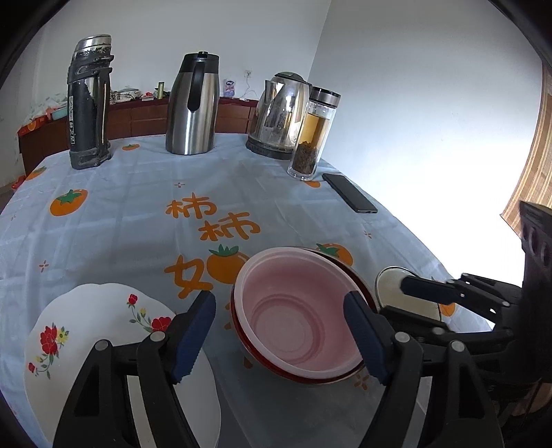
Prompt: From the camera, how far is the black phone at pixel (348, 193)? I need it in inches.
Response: About 19 in

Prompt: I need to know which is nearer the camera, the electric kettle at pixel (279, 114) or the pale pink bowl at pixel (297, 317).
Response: The pale pink bowl

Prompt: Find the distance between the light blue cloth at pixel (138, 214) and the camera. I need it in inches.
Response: About 11 in

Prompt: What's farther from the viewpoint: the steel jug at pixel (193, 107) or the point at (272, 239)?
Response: The steel jug at pixel (193, 107)

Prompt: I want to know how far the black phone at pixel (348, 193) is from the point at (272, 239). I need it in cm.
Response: About 27 cm

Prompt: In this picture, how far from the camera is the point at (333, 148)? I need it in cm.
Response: About 208 cm

